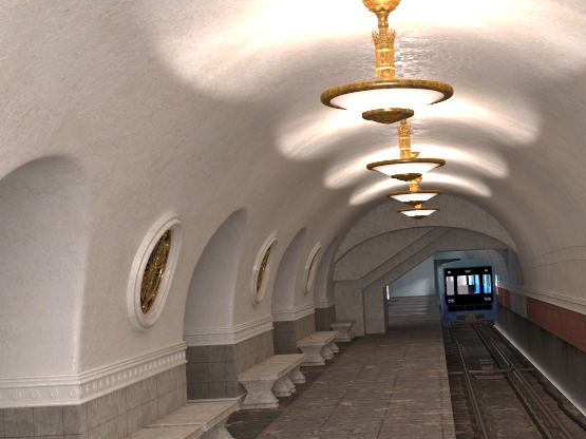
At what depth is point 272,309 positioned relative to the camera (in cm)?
1989

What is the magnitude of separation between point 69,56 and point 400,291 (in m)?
58.8

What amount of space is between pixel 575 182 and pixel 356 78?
402 centimetres

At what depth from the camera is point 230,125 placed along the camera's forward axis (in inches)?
364

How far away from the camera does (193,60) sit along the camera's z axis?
710 cm

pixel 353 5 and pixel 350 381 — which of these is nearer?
pixel 353 5

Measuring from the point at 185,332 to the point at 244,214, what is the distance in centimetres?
223

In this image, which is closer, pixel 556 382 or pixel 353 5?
pixel 353 5

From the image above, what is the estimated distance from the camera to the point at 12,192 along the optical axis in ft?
24.3

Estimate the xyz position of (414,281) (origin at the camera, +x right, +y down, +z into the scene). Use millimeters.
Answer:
(8297, 4225, 63509)

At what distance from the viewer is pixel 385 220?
26.2 m

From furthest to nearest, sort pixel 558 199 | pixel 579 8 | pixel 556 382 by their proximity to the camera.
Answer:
pixel 556 382, pixel 558 199, pixel 579 8

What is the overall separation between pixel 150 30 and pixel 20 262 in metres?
2.72

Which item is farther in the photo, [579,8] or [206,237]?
[206,237]

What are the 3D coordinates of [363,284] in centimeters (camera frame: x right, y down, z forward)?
(211, 193, 2781)

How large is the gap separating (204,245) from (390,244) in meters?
16.0

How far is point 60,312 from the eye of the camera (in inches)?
315

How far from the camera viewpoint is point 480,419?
16.3 m

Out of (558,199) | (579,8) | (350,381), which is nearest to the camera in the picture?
(579,8)

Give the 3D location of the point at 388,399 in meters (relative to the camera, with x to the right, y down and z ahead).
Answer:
(1.42, 2.70, 13.94)

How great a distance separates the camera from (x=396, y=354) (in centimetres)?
2121

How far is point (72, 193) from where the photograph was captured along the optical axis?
24.1 ft

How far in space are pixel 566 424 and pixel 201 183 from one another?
9612 millimetres
